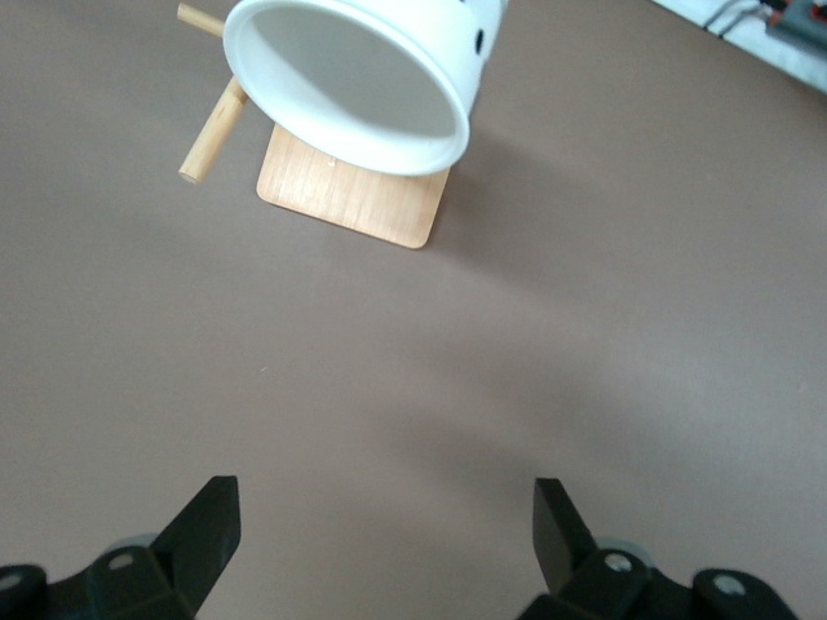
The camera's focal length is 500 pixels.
> Determine the lateral and vertical displacement of the end effector required to align it with the cup at 348,76 in the gripper frame. Measure in inches.
left: 0.8 inches and up: 6.3 inches
> Depth estimate for the cup at 348,76, please. Measure in inches.
8.4 inches
